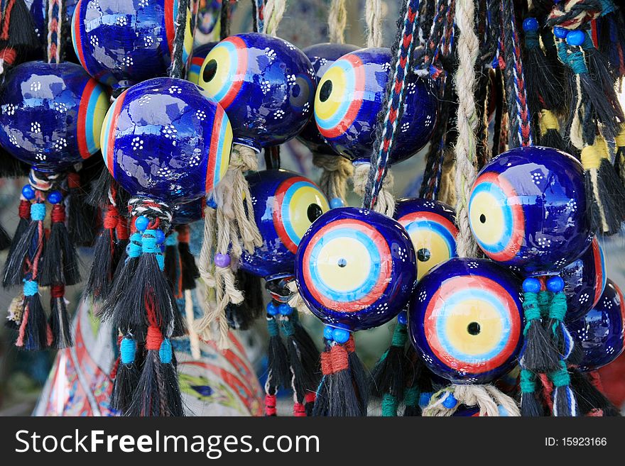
Depth to the glazed blue ornament at 167,141, please.
[1] 597 millimetres
[2] 1107 millimetres
-> 1
Estimate the distance from the camera to the ceramic ball with eye design at 531,211.
[1] 239 millimetres
[2] 580 millimetres
[3] 372 millimetres
-> 2
Camera-to-surface at 472,279 range?
[1] 598 millimetres
[2] 153 millimetres
[3] 302 millimetres
-> 1
If I'm looking through this camera, how far away is the surface at 400,276?
[1] 596 millimetres
[2] 296 millimetres
[3] 420 millimetres
[4] 209 millimetres
-> 1
In this picture, how far from the camera is the surface at 257,260?
[1] 310 millimetres
[2] 678 millimetres
[3] 65 millimetres
[4] 141 millimetres
-> 2
If you measured straight from the ceramic ball with eye design at 531,211 to the glazed blue ornament at 167,141 with a ruler, what would you get?
[1] 202 millimetres
[2] 50 millimetres
[3] 127 millimetres
[4] 80 millimetres
-> 1
